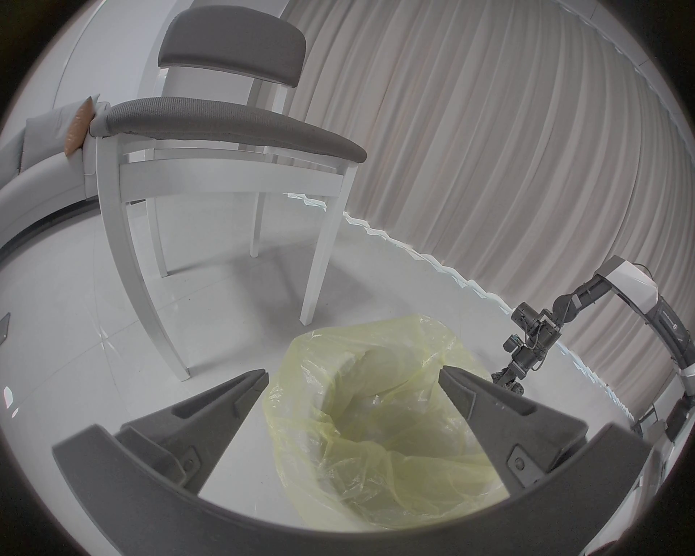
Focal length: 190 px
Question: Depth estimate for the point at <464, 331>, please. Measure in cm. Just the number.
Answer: 73.1

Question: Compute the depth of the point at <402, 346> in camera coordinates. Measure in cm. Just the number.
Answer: 24.0

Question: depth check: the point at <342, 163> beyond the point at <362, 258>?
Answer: nope

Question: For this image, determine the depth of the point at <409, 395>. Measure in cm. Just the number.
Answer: 25.0

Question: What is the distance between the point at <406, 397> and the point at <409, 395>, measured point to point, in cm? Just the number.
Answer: 0.7

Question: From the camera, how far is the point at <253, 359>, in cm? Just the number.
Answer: 38.3

